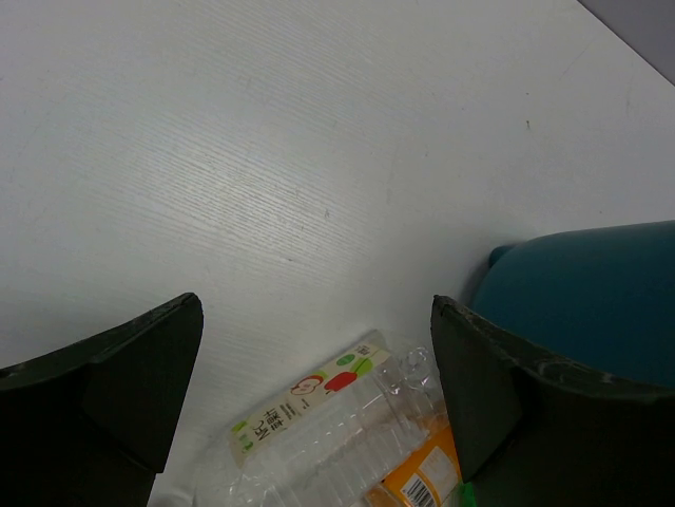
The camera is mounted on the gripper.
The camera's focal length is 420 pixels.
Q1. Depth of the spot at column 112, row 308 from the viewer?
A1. about 12 inches

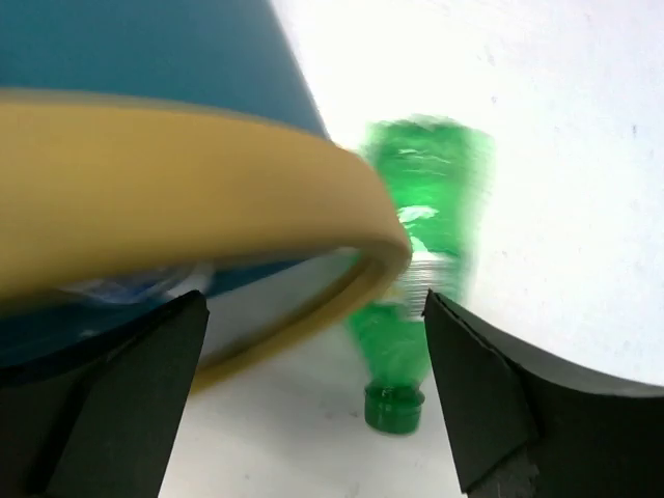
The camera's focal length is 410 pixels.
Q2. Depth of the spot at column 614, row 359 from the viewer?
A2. about 9 inches

